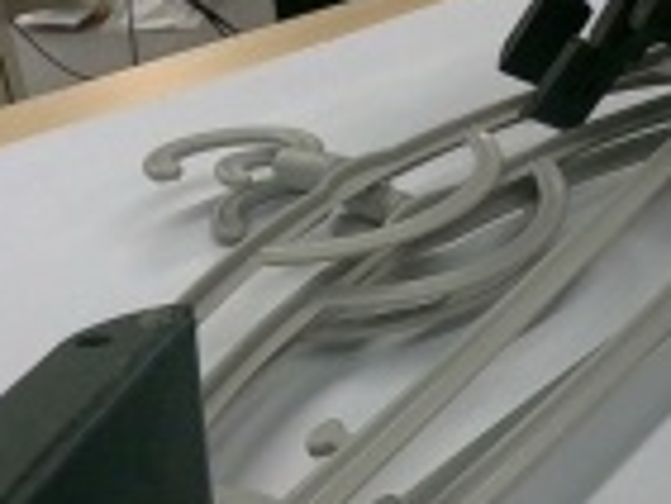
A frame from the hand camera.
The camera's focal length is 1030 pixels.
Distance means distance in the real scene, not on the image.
Between point (173, 192) and point (73, 230), the distance is 0.043 metres.
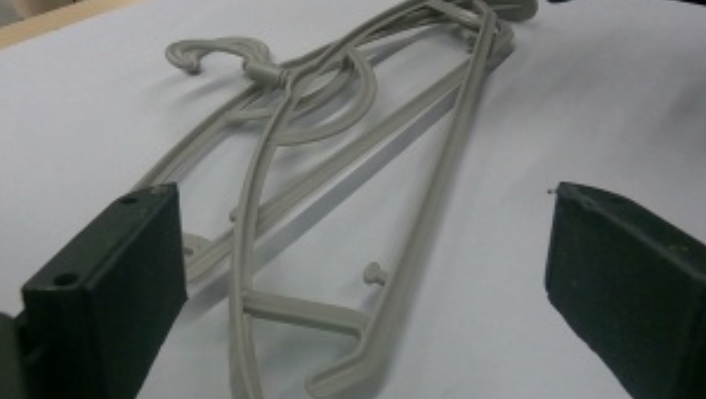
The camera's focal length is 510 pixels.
Between point (676, 67) and point (324, 197), the distance is 0.297 metres.
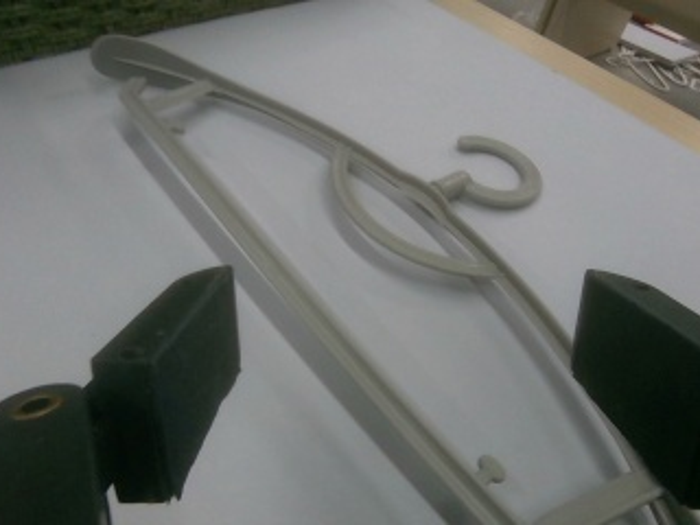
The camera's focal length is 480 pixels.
Between point (82, 182) and point (342, 261), the distance is 0.145 metres.
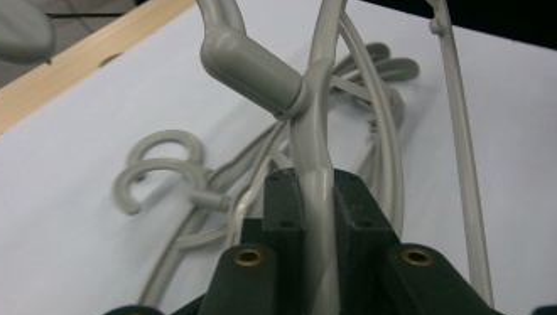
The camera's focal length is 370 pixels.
Between point (166, 147) and point (362, 103), the distance is 0.185 metres.
